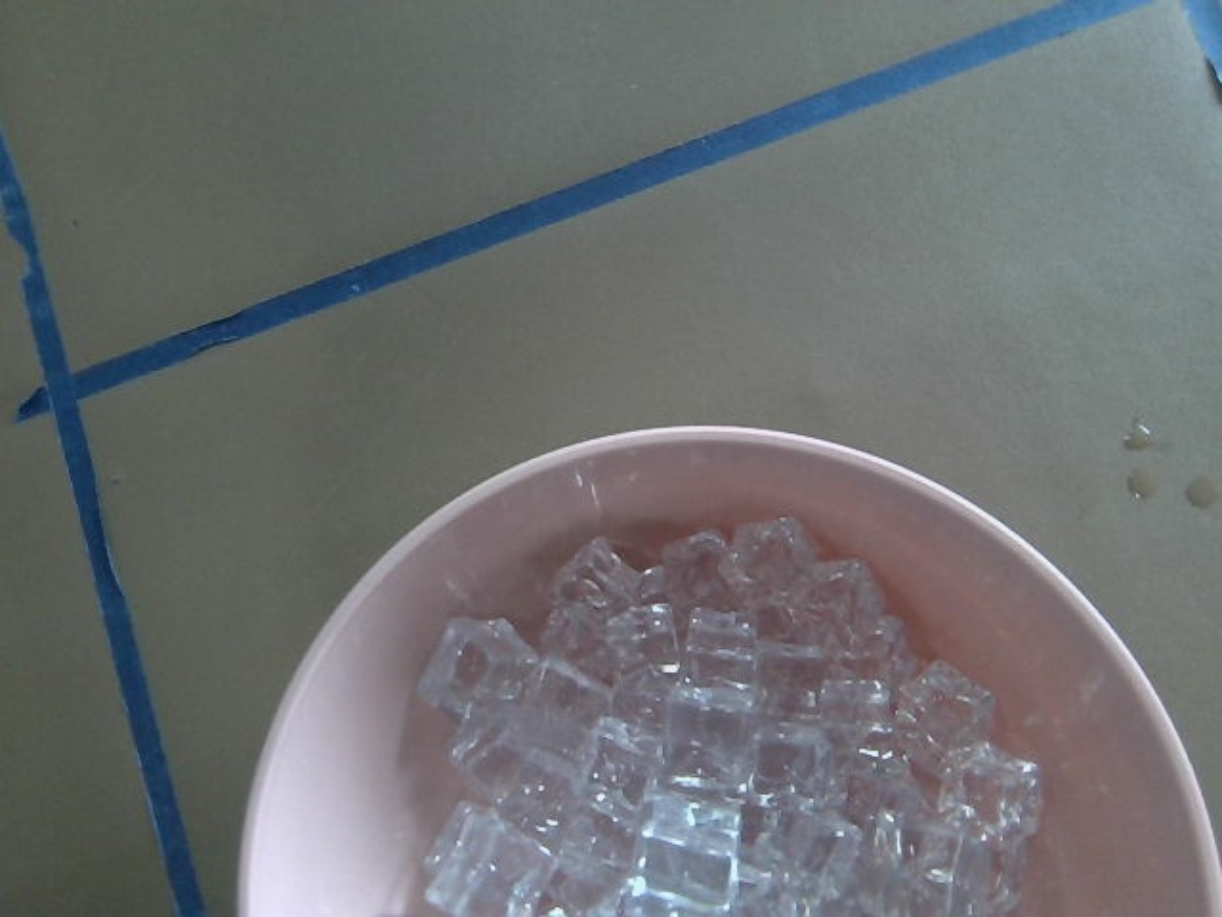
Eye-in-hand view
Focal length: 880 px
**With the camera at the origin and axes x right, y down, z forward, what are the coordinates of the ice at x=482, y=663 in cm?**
(-3.7, 5.8, 24.6)

